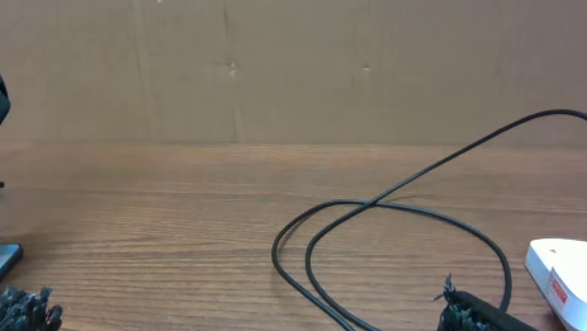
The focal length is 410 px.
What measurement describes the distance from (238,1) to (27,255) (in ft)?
1.32

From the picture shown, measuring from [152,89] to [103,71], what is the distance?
8.4cm

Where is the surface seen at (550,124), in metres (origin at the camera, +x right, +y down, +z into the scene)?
(0.340, -0.055, 0.588)

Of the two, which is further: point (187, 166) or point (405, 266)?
point (187, 166)

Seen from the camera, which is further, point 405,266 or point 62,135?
point 62,135

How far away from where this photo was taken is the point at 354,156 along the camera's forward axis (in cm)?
58.5

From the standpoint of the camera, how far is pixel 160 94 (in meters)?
0.62

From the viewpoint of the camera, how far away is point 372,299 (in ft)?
1.15

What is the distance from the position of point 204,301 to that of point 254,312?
45 mm

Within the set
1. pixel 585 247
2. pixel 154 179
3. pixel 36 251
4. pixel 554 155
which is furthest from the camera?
pixel 554 155

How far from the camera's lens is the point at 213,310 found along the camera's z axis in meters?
0.34

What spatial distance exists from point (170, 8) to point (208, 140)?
20.3cm

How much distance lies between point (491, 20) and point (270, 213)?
36.4cm

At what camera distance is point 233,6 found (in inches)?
21.72

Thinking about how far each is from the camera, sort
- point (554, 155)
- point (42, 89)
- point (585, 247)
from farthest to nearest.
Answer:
point (42, 89) > point (554, 155) > point (585, 247)

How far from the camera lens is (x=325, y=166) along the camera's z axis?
0.56 meters

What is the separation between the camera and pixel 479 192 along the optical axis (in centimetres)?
49.8

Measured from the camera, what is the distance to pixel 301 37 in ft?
1.85

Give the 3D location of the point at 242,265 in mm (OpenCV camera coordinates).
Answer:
(-49, 94, 386)

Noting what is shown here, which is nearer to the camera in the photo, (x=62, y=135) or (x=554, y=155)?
(x=554, y=155)

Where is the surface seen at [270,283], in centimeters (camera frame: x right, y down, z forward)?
(-2.1, 10.4, 36.5)

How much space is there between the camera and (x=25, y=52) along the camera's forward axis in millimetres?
606

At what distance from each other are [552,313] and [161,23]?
54.9 cm
